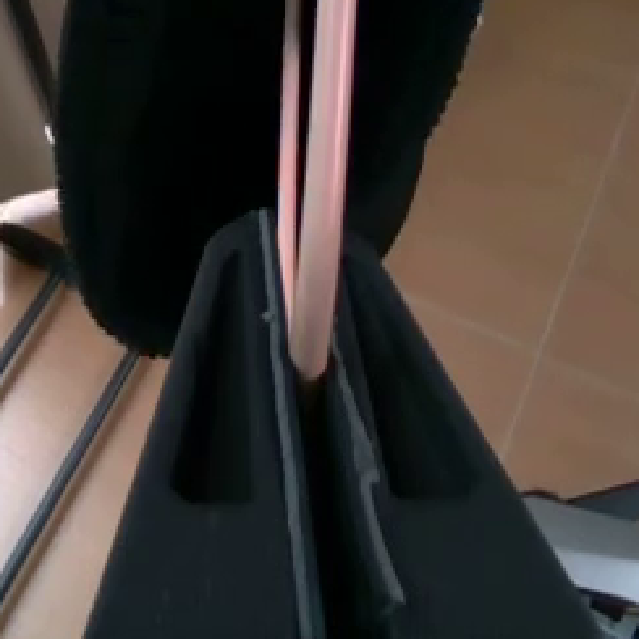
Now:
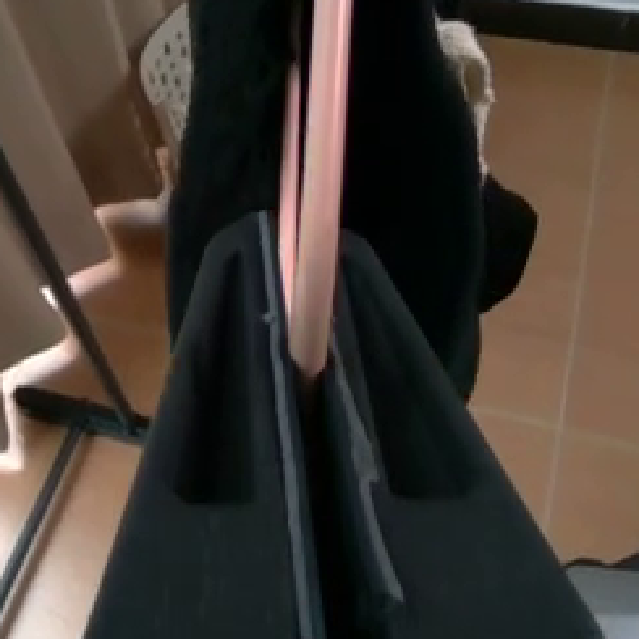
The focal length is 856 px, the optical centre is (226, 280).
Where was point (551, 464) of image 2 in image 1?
[524, 388]
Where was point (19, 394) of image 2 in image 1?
[4, 230]
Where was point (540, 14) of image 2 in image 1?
out of view
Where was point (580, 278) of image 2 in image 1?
[592, 208]
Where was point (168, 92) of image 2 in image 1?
out of view
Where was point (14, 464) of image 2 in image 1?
out of view
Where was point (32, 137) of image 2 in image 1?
out of view
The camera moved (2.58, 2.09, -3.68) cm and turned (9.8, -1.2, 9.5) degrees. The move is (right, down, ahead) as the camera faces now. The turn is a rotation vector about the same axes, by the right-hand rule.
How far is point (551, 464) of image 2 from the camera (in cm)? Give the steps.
Same point in image 1: (524, 388)
Lens distortion: small
With the camera's turn undone = (524, 388) rotated by (-9.8, 1.2, -9.5) degrees = (581, 487)
Disparity in x = 581 - 551 = 30 px
Pixels from centre = 581 - 226 = 355 px
Depth = (focal length * move right - pixels from centre * move ahead) / disparity = (856 * 2.58 - 355 * (-3.68)) / 30 = (2208.48 - (-1306.4)) / 30 = 3514.88 / 30 = 117.2 cm
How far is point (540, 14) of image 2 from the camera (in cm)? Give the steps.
Same point in image 1: out of view, so can't triangulate
Estimated depth ≈ 160.2 cm
